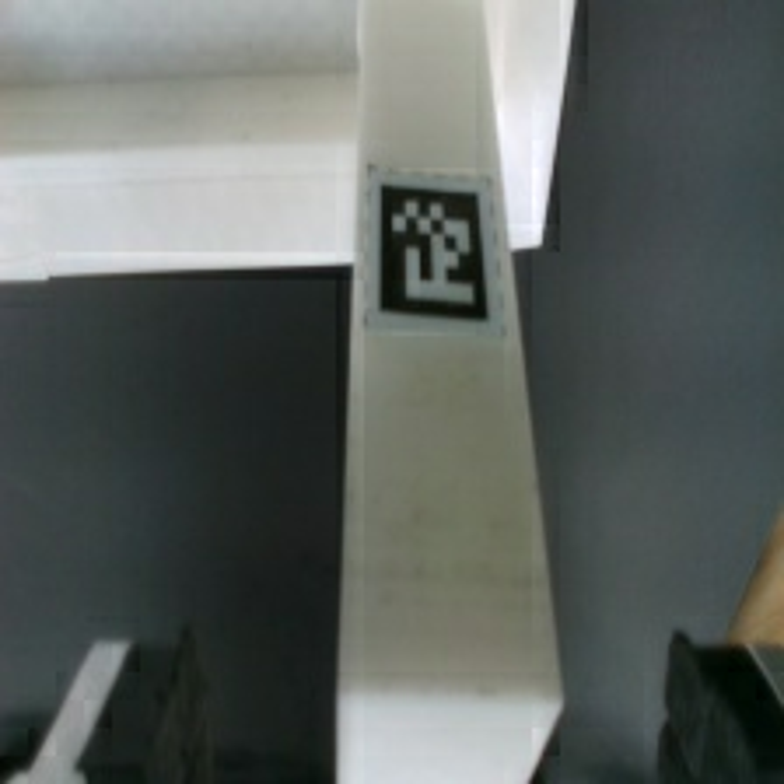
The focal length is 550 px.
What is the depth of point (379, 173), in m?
0.12
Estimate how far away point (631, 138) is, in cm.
21.3
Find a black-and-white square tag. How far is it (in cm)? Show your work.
Location: (432, 250)
Edge pixels: (369, 252), (495, 252)
Size in pixels = 495 - 369 = 126 px
Real size: about 2.5 cm
Distance from the camera = focal length * real size / size in pixels = 550 * 2.5 / 126 = 10.9 cm
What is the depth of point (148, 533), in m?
0.30
